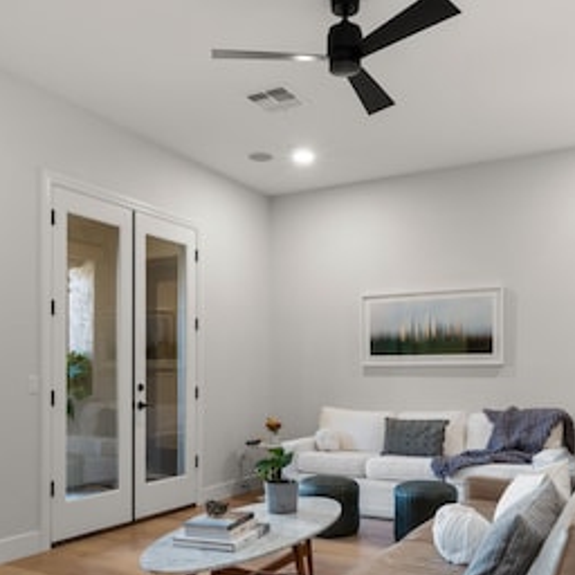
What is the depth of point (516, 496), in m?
2.672
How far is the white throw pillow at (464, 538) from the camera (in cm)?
262.5
